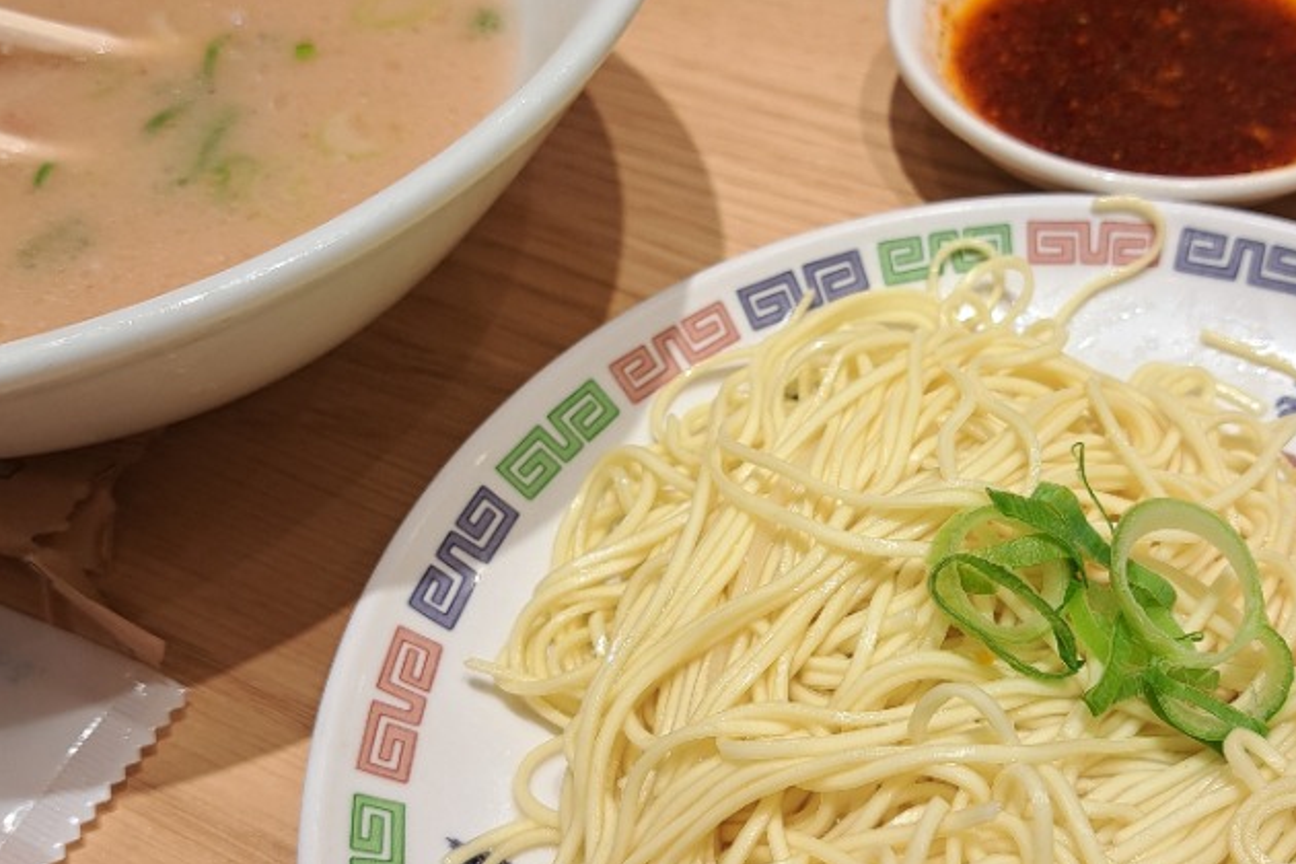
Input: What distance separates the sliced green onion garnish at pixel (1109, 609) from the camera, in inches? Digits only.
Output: 11.3
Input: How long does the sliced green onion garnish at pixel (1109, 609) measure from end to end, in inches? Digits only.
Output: 2.2
